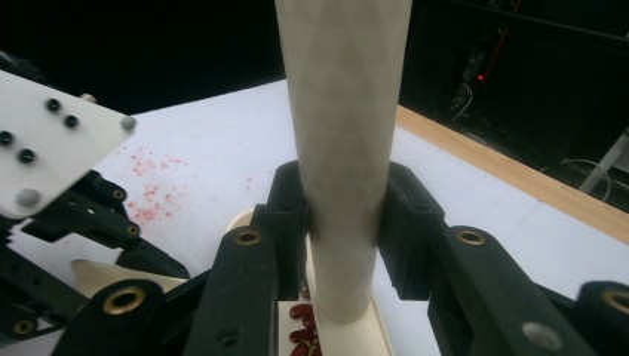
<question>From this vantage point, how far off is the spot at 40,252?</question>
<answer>Roughly 9.2 inches.</answer>
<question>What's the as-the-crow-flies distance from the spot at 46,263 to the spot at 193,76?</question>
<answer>Roughly 37.3 inches.</answer>
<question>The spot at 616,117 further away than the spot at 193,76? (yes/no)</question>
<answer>Yes.</answer>
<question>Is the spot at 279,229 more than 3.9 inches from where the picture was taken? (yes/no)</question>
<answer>No.</answer>
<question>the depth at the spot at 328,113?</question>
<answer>Roughly 2.6 inches.</answer>
